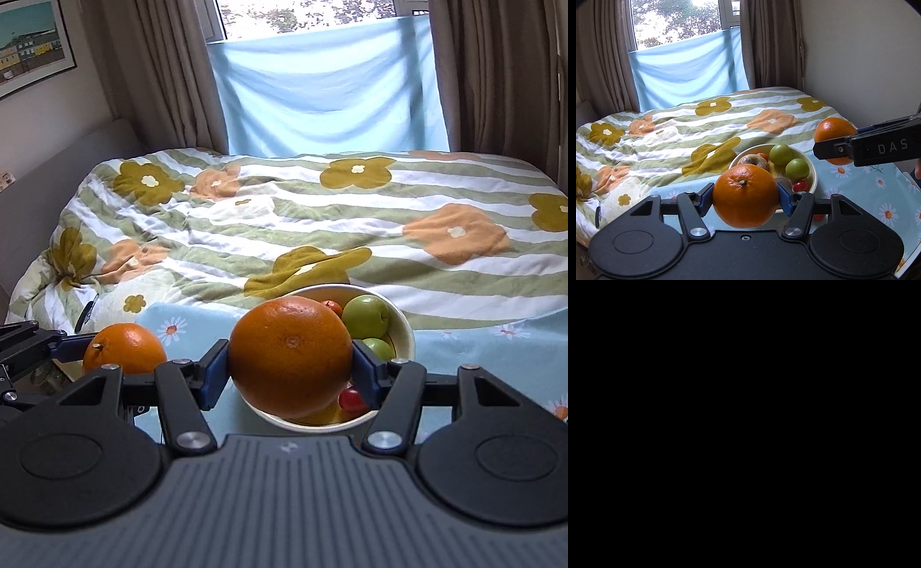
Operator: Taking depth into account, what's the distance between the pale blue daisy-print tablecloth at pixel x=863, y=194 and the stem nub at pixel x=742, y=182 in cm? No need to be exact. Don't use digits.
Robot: thirty-five centimetres
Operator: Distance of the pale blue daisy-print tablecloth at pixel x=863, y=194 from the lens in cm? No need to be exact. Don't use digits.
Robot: thirty centimetres
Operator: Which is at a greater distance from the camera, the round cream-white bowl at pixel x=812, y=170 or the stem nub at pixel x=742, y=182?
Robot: the round cream-white bowl
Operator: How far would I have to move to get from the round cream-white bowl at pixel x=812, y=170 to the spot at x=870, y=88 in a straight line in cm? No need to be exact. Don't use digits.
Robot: eighty-three centimetres
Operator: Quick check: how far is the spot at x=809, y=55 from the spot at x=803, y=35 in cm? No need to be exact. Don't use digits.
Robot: twenty-one centimetres
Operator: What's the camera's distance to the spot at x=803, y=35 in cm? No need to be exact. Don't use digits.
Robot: one hundred twelve centimetres
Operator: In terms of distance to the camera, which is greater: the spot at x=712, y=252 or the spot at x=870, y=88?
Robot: the spot at x=870, y=88
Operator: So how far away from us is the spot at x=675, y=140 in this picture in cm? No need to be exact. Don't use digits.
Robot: eighty-seven centimetres
